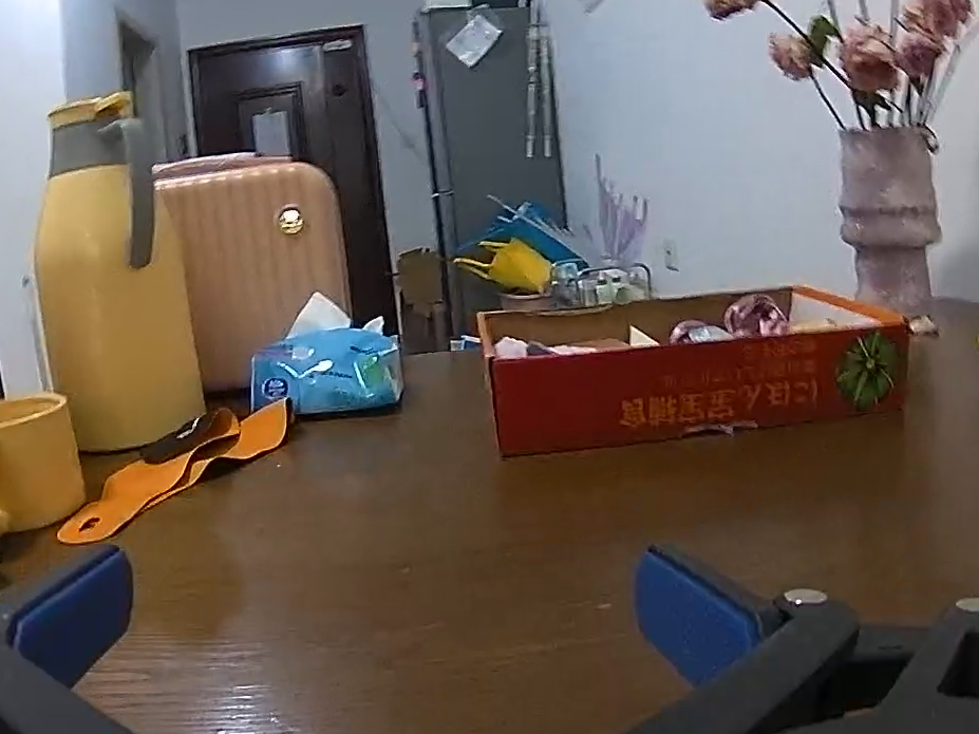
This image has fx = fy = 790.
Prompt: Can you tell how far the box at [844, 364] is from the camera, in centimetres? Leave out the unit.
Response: 50.9

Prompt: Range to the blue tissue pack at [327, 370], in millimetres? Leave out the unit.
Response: 701

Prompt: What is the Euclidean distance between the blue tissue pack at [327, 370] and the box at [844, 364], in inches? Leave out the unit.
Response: 17.0

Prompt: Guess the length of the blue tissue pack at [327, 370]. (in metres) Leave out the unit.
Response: 0.136

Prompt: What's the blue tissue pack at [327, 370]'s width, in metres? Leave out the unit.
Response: 0.077

